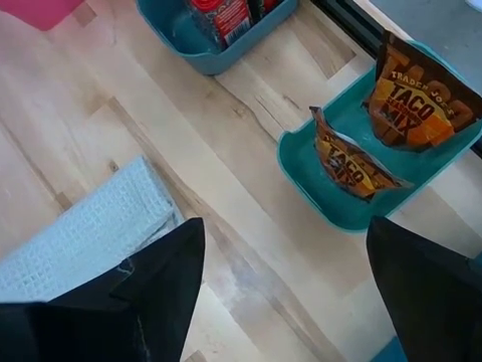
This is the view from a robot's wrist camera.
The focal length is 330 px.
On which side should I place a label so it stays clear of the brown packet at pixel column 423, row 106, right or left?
Left
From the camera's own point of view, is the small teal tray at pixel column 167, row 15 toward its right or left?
Left
